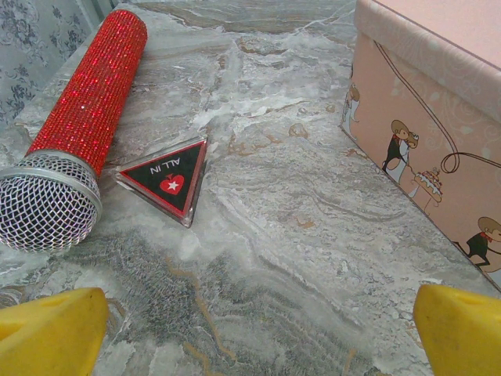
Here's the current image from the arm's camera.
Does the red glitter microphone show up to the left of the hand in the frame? yes
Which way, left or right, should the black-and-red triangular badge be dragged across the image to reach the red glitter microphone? left
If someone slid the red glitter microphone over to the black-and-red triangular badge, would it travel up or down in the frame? down
